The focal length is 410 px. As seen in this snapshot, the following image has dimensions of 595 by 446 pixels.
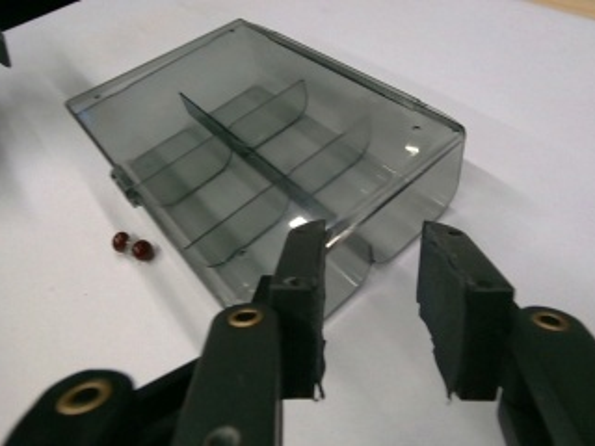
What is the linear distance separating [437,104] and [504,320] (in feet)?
0.697

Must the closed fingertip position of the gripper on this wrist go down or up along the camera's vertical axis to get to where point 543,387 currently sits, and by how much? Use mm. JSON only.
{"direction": "down", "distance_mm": 16}

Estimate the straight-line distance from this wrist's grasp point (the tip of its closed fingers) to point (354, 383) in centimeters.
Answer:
7.9

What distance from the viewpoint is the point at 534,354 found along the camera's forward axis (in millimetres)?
58

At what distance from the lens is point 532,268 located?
0.173 m

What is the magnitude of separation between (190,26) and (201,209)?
0.241m

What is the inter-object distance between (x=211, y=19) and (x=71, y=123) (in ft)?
0.536

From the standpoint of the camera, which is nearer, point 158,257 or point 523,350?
point 523,350

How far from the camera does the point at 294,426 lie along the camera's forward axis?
159mm

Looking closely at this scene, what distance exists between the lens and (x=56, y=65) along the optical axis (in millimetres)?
408

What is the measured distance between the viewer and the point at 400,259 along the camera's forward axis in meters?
0.192

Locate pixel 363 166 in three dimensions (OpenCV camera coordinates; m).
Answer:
(0.039, -0.033, 0.231)

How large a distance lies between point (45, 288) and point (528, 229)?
0.842 ft

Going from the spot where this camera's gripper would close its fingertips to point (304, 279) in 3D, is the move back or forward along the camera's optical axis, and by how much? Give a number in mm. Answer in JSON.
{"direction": "back", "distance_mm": 37}

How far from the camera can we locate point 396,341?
0.555 feet

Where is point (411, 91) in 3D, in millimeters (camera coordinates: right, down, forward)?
(77, -88, 265)

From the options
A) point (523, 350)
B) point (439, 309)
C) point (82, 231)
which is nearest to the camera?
point (523, 350)

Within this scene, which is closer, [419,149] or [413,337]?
[413,337]

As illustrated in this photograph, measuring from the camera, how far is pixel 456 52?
0.921 ft

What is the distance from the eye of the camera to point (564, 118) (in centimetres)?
22.1

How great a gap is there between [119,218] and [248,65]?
136mm

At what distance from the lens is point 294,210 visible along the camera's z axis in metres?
0.223

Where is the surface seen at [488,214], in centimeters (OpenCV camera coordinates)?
(9.6, -0.4, 19.5)

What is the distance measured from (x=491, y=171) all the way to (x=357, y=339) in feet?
0.385

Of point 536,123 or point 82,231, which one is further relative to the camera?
point 82,231

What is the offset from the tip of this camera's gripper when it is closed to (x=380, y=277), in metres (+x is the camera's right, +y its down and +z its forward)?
(0.021, 0.019, 0.078)

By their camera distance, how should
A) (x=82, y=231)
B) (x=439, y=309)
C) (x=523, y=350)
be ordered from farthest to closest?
1. (x=82, y=231)
2. (x=439, y=309)
3. (x=523, y=350)
